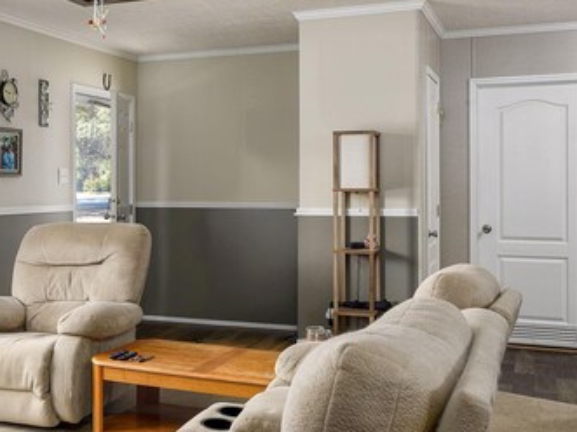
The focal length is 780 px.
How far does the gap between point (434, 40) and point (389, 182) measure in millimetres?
1266

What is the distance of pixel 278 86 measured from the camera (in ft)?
21.6

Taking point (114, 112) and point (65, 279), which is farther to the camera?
point (114, 112)

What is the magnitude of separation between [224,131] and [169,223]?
0.96 meters

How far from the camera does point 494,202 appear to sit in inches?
242

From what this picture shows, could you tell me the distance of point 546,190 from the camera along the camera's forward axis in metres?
6.06

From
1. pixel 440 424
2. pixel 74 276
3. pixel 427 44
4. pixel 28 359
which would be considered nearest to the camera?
pixel 440 424

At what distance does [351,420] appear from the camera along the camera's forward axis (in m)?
1.34

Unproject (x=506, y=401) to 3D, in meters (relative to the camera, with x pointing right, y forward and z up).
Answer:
(1.22, 4.63, -1.05)

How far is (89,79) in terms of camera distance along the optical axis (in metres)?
6.22

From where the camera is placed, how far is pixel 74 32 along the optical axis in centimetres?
574

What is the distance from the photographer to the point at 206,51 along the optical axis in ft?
22.0

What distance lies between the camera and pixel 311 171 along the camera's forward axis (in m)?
5.46

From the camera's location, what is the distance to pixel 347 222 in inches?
212

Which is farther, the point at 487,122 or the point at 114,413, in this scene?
the point at 487,122

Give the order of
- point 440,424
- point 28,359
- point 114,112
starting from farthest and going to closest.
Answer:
point 114,112 → point 28,359 → point 440,424

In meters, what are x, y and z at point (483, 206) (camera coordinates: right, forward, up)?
(1.47, 6.18, 0.08)

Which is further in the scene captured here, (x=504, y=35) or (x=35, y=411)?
(x=504, y=35)

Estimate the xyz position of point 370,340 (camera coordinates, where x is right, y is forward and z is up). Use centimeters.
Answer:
(14, 141, -22)

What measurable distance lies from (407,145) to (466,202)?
1.21m

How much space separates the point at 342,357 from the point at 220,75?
5635 millimetres

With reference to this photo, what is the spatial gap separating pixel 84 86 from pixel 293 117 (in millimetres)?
1756

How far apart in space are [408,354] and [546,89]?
5016 millimetres
